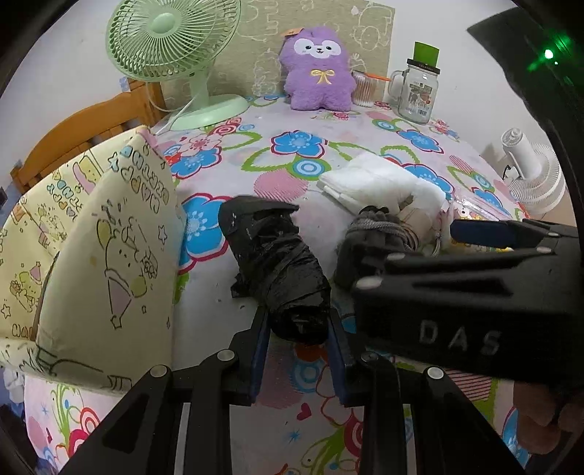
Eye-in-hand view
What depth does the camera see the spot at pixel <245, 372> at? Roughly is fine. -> 72 mm
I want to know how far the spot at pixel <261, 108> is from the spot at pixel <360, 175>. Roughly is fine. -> 310 mm
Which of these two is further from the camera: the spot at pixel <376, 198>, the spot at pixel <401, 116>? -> the spot at pixel <401, 116>
